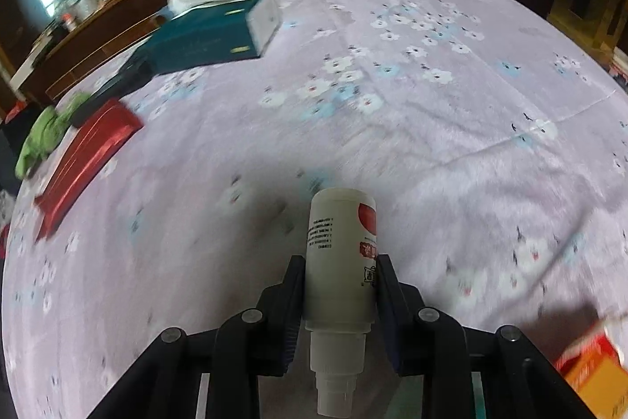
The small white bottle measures 27 millimeters across.
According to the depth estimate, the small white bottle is 101 millimeters from the camera.
